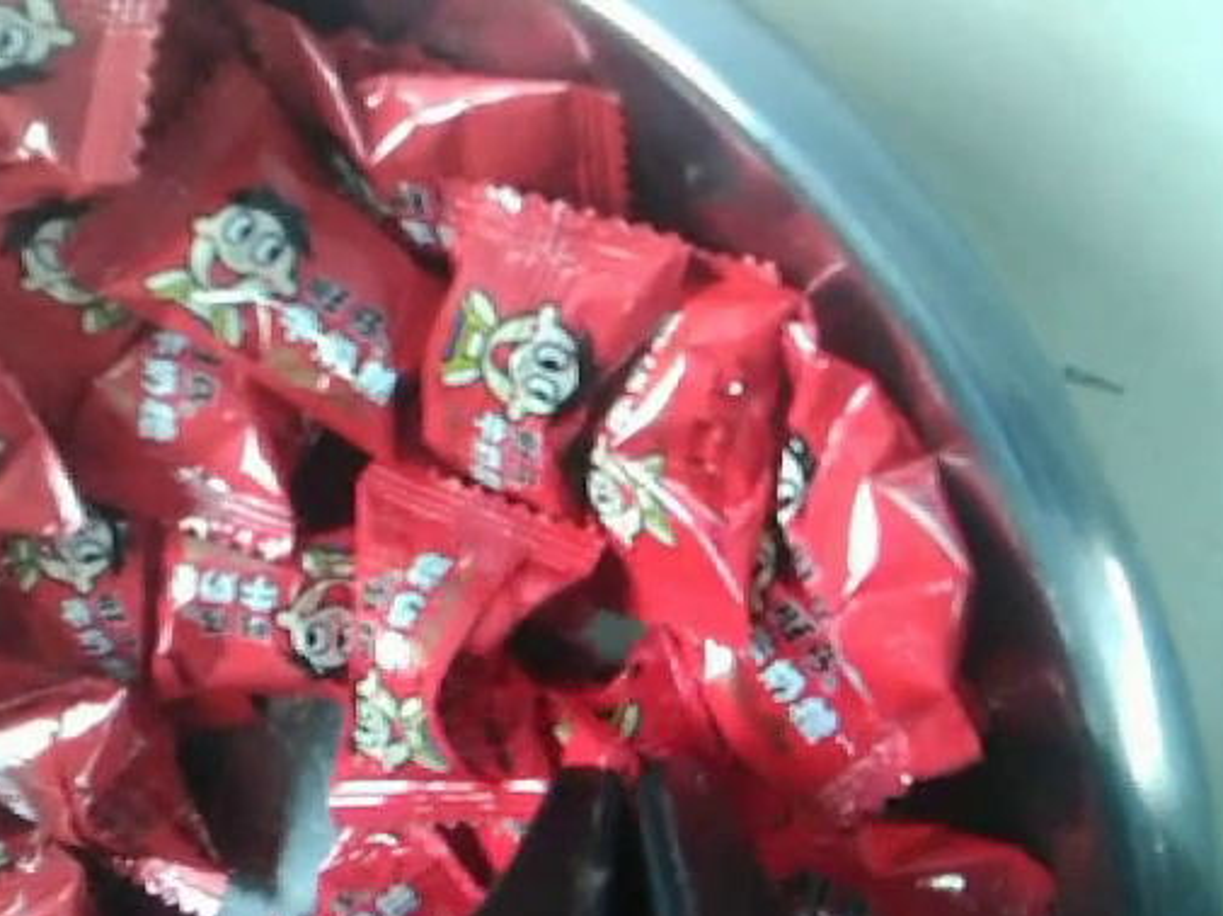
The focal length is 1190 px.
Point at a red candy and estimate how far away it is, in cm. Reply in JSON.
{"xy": [560, 289], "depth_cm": 12.4}
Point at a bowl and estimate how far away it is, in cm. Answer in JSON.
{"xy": [754, 163], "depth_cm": 10.5}
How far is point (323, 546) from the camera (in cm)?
14.1
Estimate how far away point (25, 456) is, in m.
0.14
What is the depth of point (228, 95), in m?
0.13
